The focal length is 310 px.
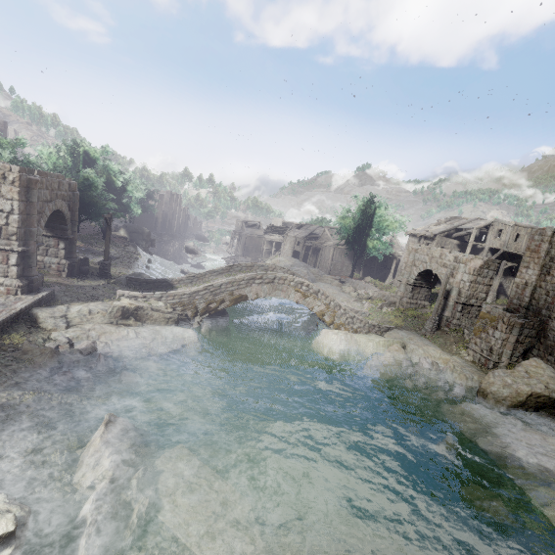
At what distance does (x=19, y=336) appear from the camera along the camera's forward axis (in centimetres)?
1242

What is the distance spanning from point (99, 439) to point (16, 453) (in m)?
1.94

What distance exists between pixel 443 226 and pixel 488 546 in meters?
36.2

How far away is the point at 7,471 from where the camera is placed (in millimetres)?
7550

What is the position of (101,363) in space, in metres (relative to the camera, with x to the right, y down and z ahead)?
(-7.28, 3.60, 12.92)

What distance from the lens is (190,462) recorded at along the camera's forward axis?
9770 millimetres

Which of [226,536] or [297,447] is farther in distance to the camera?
[297,447]

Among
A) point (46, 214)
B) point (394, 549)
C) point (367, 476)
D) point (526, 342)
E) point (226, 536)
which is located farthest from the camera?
point (526, 342)

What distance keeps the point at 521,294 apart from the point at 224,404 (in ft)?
66.3

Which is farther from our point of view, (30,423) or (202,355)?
(202,355)

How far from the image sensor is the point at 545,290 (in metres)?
19.5

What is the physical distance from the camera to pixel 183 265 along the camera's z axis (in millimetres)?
49808

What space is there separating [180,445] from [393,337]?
18.1m

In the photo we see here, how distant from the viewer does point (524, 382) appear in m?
15.4

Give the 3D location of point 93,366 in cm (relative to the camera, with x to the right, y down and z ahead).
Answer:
(-746, 365, 1268)

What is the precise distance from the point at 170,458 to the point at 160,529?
2.07 meters

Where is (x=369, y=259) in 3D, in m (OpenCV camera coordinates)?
(16.52, -3.01, 56.01)

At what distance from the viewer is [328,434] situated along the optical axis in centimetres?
1329

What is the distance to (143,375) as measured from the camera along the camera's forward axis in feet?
46.9

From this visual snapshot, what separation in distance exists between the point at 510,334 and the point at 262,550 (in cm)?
1879

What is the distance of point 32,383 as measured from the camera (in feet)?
35.0

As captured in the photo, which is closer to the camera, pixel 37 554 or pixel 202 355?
pixel 37 554

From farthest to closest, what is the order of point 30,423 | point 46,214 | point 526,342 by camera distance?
point 526,342
point 46,214
point 30,423
